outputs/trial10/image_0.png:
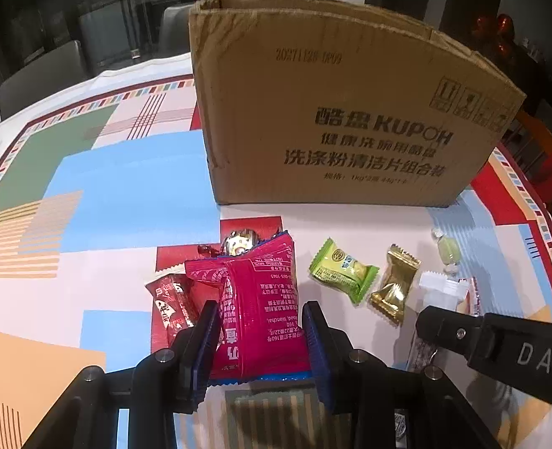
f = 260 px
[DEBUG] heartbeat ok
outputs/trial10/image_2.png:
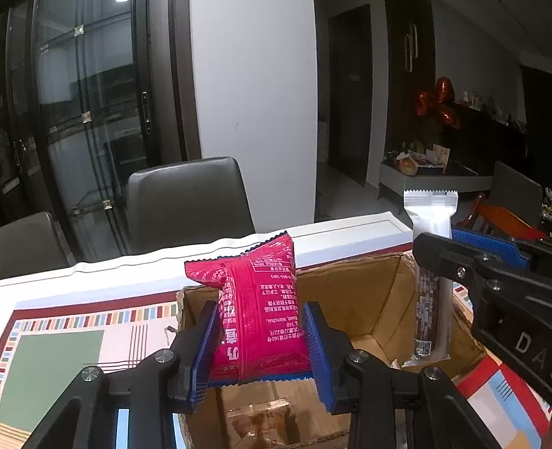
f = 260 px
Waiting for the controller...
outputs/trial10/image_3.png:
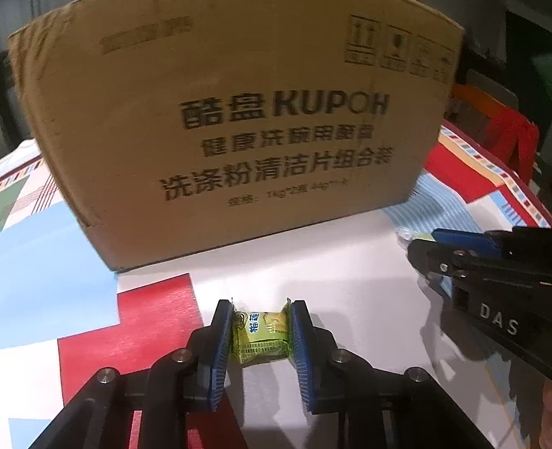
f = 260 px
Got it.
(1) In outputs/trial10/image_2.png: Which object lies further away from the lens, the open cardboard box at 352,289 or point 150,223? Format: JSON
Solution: {"value": "point 150,223"}
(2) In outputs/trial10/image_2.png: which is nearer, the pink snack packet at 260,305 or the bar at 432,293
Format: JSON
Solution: {"value": "pink snack packet"}
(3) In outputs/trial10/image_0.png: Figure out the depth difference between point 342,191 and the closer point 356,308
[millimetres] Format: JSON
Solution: {"value_mm": 35}
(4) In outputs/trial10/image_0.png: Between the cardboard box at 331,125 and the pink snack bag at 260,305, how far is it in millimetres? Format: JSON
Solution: {"value_mm": 111}
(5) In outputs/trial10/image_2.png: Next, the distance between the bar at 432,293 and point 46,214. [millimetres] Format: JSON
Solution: {"value_mm": 820}
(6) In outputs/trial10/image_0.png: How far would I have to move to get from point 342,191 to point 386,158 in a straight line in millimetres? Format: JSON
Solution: {"value_mm": 46}
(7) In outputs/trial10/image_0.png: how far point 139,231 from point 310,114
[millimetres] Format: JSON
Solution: {"value_mm": 156}
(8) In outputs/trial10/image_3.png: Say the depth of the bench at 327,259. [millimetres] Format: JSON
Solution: {"value_mm": 155}
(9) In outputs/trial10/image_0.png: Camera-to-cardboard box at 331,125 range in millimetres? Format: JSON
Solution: {"value_mm": 145}
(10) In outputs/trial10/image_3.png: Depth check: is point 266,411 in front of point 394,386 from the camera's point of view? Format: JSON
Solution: {"value": false}
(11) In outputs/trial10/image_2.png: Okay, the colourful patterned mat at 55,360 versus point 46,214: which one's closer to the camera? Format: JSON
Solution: {"value": "colourful patterned mat at 55,360"}
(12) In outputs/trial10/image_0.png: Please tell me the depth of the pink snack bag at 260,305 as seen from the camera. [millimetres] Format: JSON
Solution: {"value_mm": 96}
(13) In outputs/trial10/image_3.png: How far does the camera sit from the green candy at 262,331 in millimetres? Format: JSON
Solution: {"value_mm": 105}
